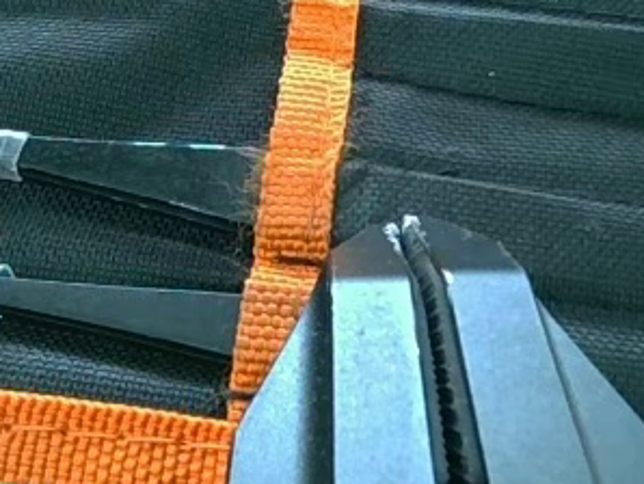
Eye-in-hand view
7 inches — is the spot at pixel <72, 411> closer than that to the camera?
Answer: yes
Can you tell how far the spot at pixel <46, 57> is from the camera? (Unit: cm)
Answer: 11.9 centimeters
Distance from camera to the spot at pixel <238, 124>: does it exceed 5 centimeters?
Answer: yes
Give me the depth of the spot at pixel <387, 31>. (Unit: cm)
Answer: 12.4 centimeters
